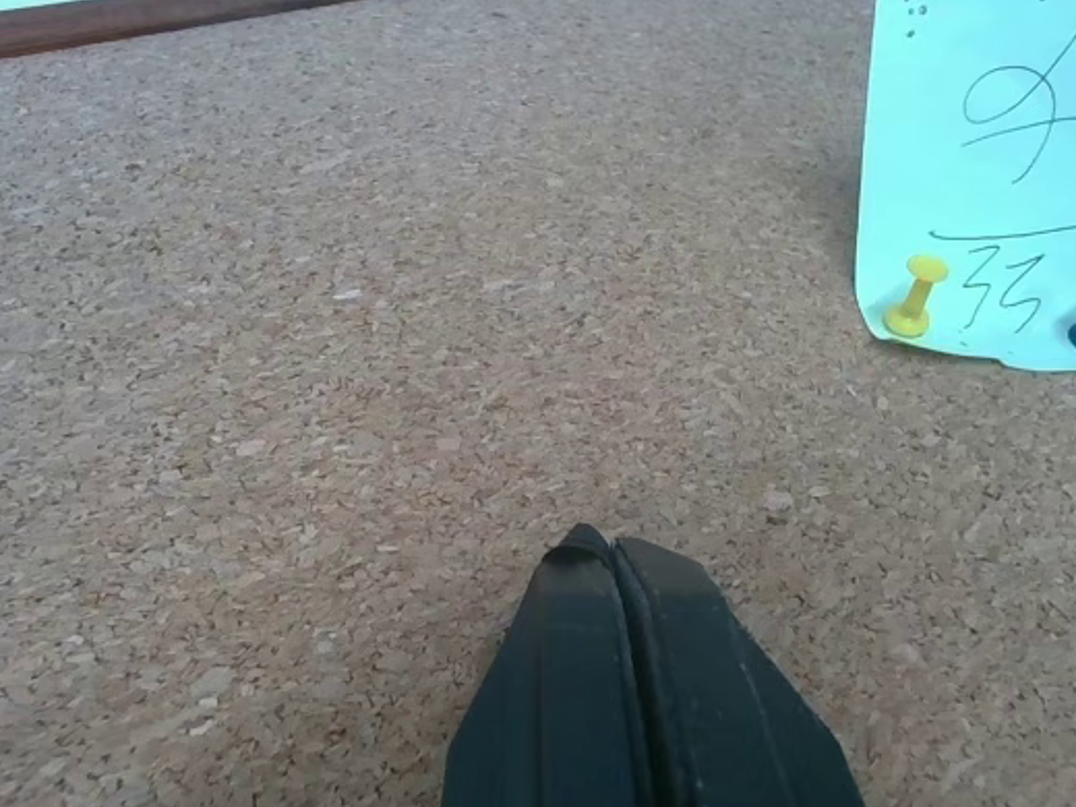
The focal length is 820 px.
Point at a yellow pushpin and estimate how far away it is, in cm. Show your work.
Position in the image: (909, 321)
Edges: (900, 335), (935, 258)
Size in pixels = sqrt((935 - 900)^2 + (335 - 258)^2) = 85 px
Physical size ≈ 1.4 cm
Distance from the camera = focal length * physical size / size in pixels = 820 * 1.4 / 85 = 13.5 cm
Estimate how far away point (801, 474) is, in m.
0.121
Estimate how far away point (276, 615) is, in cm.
9.8
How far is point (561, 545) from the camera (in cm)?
10.4
